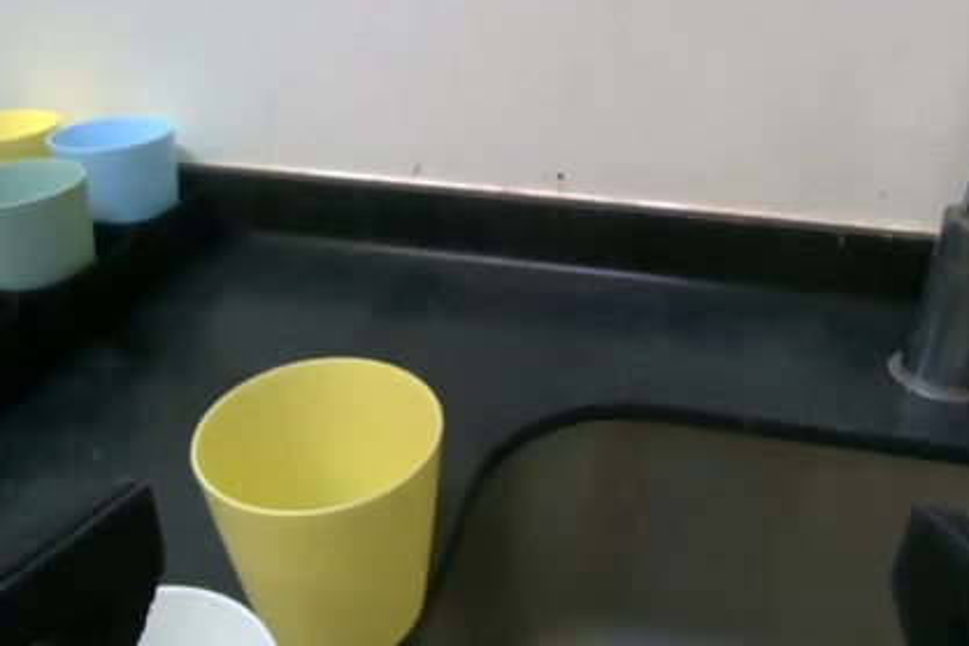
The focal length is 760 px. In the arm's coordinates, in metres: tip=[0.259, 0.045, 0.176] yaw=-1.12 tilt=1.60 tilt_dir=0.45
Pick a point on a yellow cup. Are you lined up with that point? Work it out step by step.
Yellow cup: at (314, 454)
Spot straight below the gripper: below the picture
Error right in the picture ≈ -0.080 m
Error up in the picture ≈ 0.133 m
Picture right, in the arm's axes = (cos(yaw), sin(yaw)) = (cos(-1.12), sin(-1.12)) = (0.436, -0.900)
Picture up, in the arm's axes = (-sin(yaw), cos(yaw)) = (0.900, 0.436)
Move = error right * picture right + error up * picture up = -0.080 * (0.436, -0.900) + 0.133 * (0.900, 0.436) = (0.085, 0.130) m
New position = tip + move = (0.259, 0.045) + (0.085, 0.130) = (0.344, 0.175) m
Distance to move = sqrt(0.085^2 + 0.130^2) = 0.155 m
Lined up (within 0.02 m)? 0.155 >= 0.02, so no
